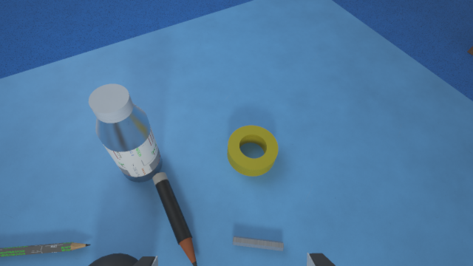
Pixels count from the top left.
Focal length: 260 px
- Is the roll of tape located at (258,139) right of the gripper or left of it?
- right
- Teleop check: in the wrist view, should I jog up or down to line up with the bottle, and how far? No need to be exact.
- up 0.05 m
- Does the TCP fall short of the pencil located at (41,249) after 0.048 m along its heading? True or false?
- true
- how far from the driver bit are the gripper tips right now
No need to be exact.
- 0.14 m
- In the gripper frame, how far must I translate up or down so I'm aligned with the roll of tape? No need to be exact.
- up 0.04 m
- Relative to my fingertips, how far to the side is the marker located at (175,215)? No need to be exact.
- left 0.06 m
